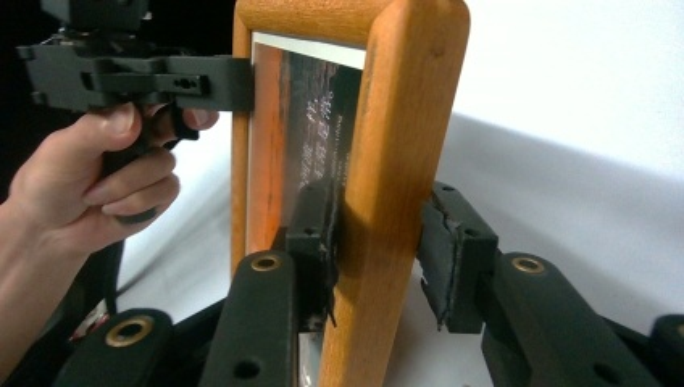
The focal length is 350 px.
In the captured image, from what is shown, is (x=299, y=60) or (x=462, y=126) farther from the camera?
(x=462, y=126)

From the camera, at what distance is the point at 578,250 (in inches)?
5.71

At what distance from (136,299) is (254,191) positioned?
0.713 feet

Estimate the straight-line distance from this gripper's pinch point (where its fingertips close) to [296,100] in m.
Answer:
0.04

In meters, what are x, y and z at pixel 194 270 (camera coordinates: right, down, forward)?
(-0.121, 0.063, 0.288)

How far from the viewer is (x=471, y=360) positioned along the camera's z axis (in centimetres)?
14.4

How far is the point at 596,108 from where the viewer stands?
0.18 m

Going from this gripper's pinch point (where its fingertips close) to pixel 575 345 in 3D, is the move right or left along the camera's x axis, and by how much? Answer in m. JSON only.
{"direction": "right", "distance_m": 0.024}

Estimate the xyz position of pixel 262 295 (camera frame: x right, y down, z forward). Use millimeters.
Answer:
(-13, 17, 59)

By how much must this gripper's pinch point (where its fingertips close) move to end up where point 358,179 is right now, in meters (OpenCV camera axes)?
(-0.005, -0.010, -0.031)

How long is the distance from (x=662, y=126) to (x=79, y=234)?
0.32m

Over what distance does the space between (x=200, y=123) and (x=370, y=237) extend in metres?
0.16

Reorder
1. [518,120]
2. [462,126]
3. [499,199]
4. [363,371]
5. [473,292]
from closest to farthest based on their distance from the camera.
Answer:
[473,292]
[363,371]
[499,199]
[518,120]
[462,126]

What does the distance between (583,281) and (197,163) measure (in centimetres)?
38.7

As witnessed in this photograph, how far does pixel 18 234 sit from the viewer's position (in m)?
0.21

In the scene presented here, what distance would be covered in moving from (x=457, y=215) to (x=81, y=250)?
25.1 centimetres

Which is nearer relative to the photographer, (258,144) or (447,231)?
(447,231)

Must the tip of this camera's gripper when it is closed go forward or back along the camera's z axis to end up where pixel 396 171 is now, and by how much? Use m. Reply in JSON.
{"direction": "back", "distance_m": 0.032}

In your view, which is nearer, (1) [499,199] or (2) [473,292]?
(2) [473,292]

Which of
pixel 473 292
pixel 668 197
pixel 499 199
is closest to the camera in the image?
pixel 473 292

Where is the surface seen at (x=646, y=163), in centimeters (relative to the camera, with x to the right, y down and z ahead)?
(13.1, -1.3, 15.0)

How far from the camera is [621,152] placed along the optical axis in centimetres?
15.8

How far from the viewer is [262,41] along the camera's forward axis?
0.499ft

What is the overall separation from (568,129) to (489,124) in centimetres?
4.2

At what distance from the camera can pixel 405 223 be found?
8.7 cm

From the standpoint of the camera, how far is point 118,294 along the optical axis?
1.090ft

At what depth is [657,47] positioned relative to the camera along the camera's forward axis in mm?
178
